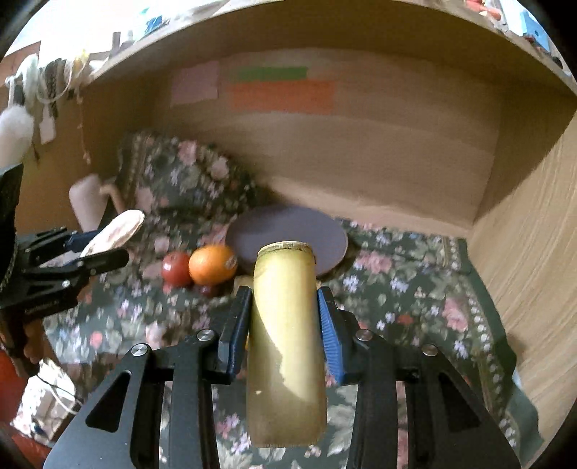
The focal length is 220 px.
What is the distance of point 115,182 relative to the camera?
371 mm

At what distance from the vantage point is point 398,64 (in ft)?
0.774

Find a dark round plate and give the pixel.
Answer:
(288, 237)

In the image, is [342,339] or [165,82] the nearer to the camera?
[342,339]

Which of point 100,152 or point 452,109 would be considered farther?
point 100,152

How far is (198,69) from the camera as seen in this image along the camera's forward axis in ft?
1.151

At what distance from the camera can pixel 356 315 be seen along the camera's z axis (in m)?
0.250

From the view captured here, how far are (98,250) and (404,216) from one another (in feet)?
1.528

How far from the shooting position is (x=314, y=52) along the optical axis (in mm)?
275

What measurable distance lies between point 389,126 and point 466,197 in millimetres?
198

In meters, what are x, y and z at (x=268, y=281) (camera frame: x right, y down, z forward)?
(-0.007, 0.022, 0.113)

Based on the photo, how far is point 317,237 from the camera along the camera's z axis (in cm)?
36.4

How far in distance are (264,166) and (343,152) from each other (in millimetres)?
165

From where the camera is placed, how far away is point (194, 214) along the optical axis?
411mm

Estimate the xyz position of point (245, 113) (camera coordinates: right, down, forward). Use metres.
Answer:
(-0.074, -0.249, 0.387)

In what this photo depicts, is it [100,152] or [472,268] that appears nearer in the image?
[472,268]

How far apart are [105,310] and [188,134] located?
424 millimetres

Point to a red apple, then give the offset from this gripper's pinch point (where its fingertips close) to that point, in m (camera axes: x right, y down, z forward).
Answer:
(176, 269), offset (-0.140, 0.003, 0.137)

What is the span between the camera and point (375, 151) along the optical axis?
1.128 feet
